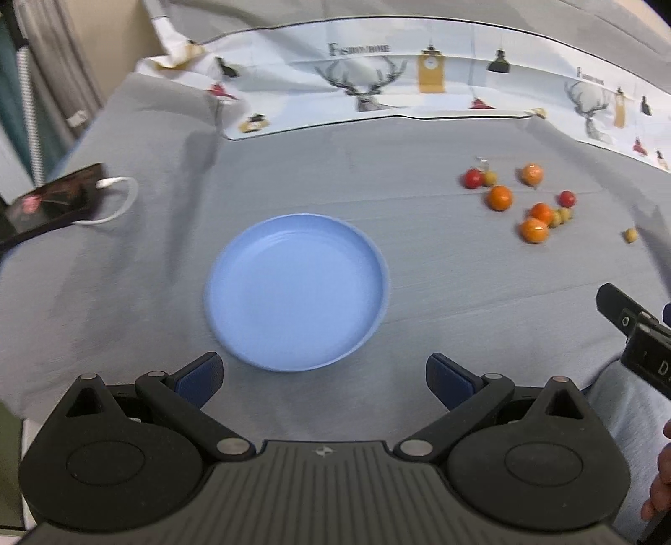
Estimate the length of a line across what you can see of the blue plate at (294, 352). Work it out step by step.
Physical size ≈ 20.1 cm
Opposite edges: (204, 306), (387, 280)
Apparent size = √((387 - 204)² + (306 - 280)²) = 185 px
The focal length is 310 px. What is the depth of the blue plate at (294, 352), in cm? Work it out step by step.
Depth = focal length · physical size / apparent size = 310 · 20.1 / 185 = 33.7 cm
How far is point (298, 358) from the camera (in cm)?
30.8
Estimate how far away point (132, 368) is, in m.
0.238
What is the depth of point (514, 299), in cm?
33.4
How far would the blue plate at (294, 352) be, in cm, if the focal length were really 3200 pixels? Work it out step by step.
Depth = focal length · physical size / apparent size = 3200 · 20.1 / 185 = 347.7 cm
